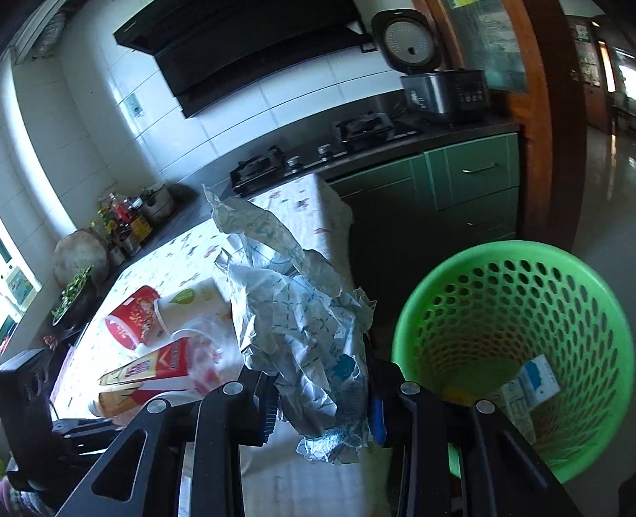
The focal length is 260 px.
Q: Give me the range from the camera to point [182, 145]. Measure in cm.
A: 107.9 centimetres
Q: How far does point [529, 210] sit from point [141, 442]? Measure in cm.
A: 116.2 centimetres
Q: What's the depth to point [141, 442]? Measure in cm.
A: 4.6 centimetres
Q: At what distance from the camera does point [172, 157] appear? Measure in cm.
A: 110.9 centimetres
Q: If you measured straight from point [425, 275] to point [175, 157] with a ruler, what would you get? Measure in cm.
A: 130.9 centimetres
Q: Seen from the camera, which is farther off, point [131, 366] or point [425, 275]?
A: point [425, 275]
